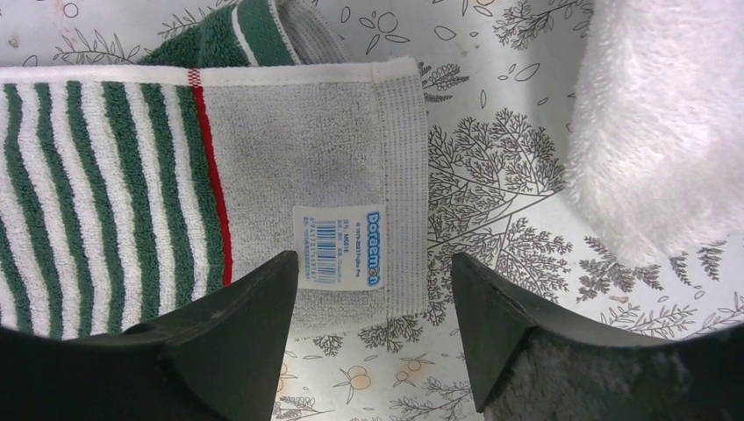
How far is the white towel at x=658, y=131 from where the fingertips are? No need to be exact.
The white towel at x=658, y=131 is 10 cm away.
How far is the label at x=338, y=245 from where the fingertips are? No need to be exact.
The label at x=338, y=245 is 2 cm away.
